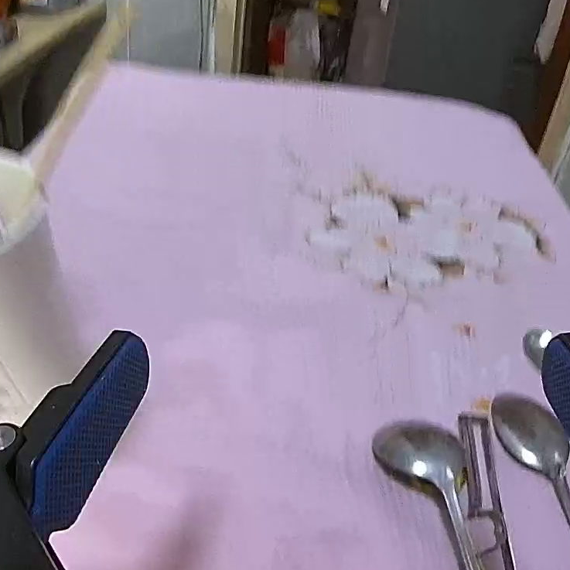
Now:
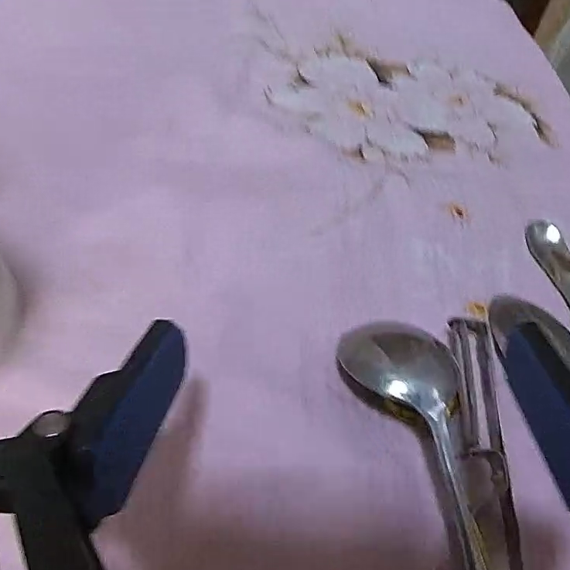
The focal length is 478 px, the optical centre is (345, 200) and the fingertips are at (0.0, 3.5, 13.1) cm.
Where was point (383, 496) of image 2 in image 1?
[408, 547]
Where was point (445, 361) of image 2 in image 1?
[455, 447]
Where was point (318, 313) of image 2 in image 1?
[357, 415]
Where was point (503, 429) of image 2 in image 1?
[502, 496]
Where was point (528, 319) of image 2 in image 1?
[524, 410]
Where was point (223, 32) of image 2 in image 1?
[264, 177]
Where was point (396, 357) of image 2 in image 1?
[417, 445]
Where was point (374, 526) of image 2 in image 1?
[403, 569]
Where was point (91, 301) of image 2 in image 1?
[180, 411]
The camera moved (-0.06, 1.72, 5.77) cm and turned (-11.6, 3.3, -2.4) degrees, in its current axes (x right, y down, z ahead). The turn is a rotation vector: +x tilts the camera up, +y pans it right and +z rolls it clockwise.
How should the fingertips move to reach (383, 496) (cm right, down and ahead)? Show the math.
In image 1: (408, 547)
Lens distortion: too large to triangulate
Depth by eye ≈ 13.1 cm
Right of the camera ≈ 1.2 cm
Down from the camera ≈ 9.5 cm
From the fingertips = (right, down, depth) − fingertips = (1.2, 9.5, 13.1) − (0.0, 3.5, 13.1) = (1.2, 6.0, 0.0) cm
Is that point where the fingertips would close? no
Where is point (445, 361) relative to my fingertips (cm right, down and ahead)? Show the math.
In image 1: (455, 447)
Lens distortion: too large to triangulate
Depth by eye ≈ 16.2 cm
Right of the camera ≈ 3.6 cm
Down from the camera ≈ 5.8 cm
From the fingertips = (right, down, depth) − fingertips = (3.6, 5.8, 16.2) − (0.0, 3.5, 13.1) = (3.6, 2.3, 3.1) cm
Is that point where the fingertips would close? no
